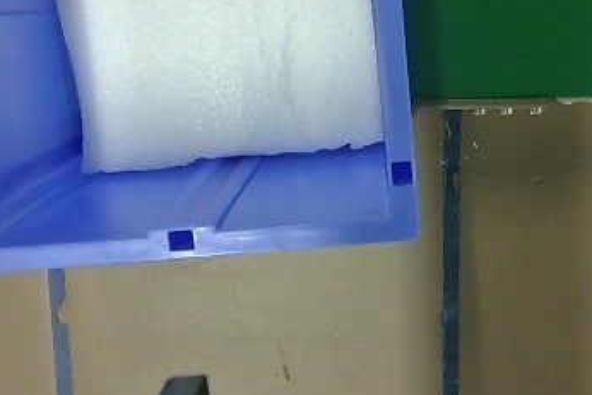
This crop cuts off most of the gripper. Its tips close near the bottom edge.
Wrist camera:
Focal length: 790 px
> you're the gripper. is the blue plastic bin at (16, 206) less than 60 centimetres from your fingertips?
yes
